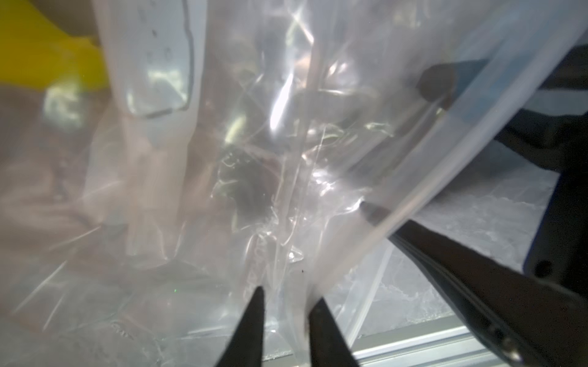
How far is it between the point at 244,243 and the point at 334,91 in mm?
100

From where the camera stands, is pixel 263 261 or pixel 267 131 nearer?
pixel 267 131

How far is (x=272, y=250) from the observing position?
0.136 meters

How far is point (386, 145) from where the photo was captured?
0.377 ft

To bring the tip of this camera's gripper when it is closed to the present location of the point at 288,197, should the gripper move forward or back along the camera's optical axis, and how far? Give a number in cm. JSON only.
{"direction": "forward", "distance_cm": 2.7}

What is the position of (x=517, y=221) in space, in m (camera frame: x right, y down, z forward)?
(0.161, 0.027, 0.144)

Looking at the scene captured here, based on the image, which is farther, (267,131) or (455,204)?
(455,204)

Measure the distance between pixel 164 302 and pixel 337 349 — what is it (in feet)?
0.450

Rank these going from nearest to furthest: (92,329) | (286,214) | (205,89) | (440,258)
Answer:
(440,258) < (205,89) < (286,214) < (92,329)

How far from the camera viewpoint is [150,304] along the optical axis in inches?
5.73

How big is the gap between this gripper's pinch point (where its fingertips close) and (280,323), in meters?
0.088

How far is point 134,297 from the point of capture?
0.467ft

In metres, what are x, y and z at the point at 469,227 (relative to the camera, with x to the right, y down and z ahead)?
(0.127, 0.031, 0.143)

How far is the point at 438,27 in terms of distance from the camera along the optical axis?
97 mm

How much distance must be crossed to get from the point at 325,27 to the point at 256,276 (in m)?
0.142

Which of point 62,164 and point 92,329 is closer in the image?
point 62,164

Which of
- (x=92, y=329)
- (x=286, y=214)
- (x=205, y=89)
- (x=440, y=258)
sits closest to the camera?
(x=440, y=258)

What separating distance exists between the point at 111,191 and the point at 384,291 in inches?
7.52

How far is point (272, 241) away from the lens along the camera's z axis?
13.4 centimetres

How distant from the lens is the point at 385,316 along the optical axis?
170 mm

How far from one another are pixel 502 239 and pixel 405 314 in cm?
9.0

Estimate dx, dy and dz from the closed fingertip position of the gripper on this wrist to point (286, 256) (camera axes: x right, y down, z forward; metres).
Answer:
(-0.001, -0.002, 0.043)

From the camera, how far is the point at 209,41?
89 mm

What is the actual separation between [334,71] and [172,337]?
0.208 metres

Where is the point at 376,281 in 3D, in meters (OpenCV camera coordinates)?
(0.066, 0.071, 0.154)

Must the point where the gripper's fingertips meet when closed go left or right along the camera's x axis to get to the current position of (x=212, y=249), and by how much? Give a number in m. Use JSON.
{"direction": "left", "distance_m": 0.049}

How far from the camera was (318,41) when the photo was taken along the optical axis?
9.4 centimetres
